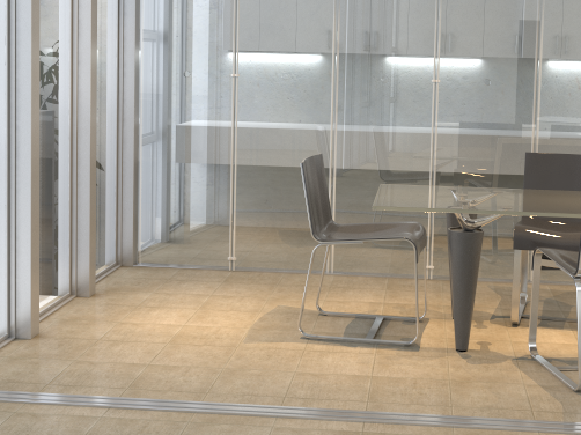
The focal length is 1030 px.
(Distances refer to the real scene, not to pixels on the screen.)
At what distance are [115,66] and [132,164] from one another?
67 centimetres

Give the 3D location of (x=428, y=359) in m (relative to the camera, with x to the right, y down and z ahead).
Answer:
(0.68, 0.69, 5.08)

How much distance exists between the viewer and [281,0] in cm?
671

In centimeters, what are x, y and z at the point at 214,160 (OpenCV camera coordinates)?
(-51, -39, 692)

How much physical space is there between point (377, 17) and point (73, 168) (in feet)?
7.17

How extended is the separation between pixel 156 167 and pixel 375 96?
156 centimetres

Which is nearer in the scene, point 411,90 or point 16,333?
point 16,333

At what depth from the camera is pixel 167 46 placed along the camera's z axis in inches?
271

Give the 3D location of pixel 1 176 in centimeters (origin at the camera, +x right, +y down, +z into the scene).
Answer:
(-142, -21, 511)

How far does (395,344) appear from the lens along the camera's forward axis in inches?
209

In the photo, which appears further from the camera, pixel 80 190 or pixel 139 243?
pixel 139 243

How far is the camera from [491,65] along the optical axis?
6.60 m

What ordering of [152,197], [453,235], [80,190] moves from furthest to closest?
[152,197], [80,190], [453,235]

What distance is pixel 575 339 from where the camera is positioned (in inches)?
215

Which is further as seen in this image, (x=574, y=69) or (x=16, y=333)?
(x=574, y=69)

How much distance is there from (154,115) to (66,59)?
1130mm

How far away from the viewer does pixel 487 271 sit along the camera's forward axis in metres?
6.82

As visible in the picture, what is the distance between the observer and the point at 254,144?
22.5ft

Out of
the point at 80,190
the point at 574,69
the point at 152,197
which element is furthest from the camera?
the point at 152,197

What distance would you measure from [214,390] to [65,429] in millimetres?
728

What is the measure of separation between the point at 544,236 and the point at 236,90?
7.66 feet

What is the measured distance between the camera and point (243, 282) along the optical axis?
263 inches

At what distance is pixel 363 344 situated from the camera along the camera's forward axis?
5.32 meters
